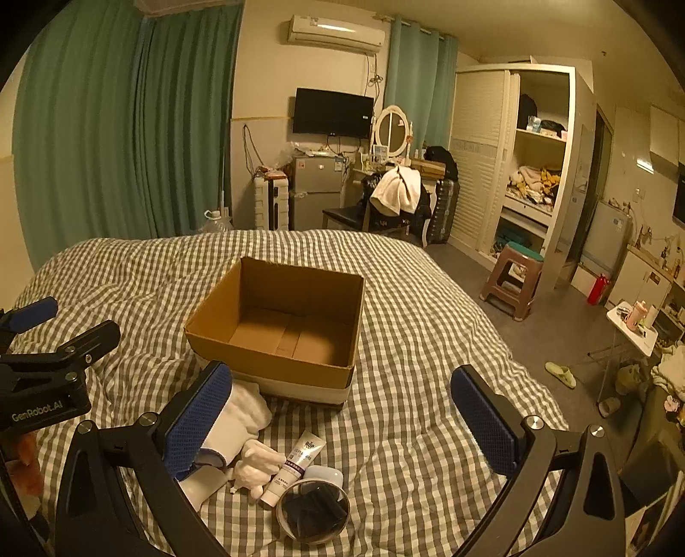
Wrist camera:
Operator: Tell me: the checked bed cover seen at 407,342 or the spot at pixel 453,218, which is nearer the camera?
Robot: The checked bed cover seen at 407,342
Operator: Find which of the spot at pixel 480,210 and the spot at pixel 551,212 lies farther from the camera.
Robot: The spot at pixel 480,210
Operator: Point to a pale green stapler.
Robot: Pale green stapler not visible
